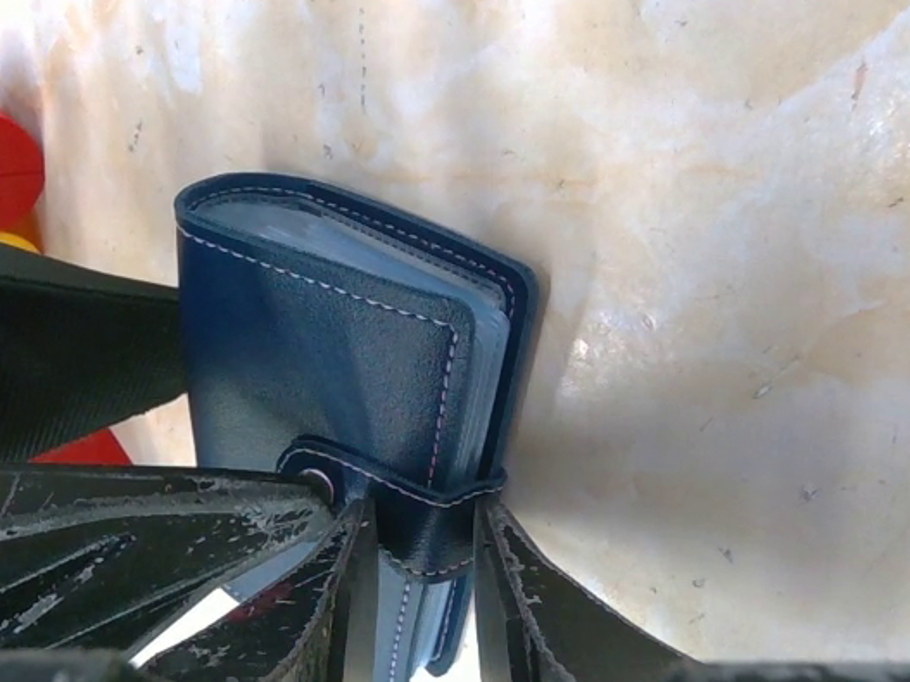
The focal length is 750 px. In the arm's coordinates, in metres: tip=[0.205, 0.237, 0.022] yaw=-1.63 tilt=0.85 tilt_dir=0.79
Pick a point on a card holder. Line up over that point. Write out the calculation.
Card holder: at (360, 316)
Spot straight below the gripper: (429, 509)
Offset right in the image ≈ -0.006 m
Offset up in the image ≈ 0.040 m
Image right, in the arm's axes = (cos(yaw), sin(yaw)) = (cos(-1.63), sin(-1.63)) = (-0.059, -0.998)
Image up, in the arm's axes = (-sin(yaw), cos(yaw)) = (0.998, -0.059)
Move = offset right × image right + offset up × image up = -0.006 × (-0.059, -0.998) + 0.040 × (0.998, -0.059) = (0.040, 0.004) m
Target = tip + move = (0.205, 0.237) + (0.040, 0.004) = (0.245, 0.241) m
Length of the move = √(0.040² + 0.004²) = 0.040 m
Already lined up (within 0.02 m)? 0.040 ≥ 0.02, so no
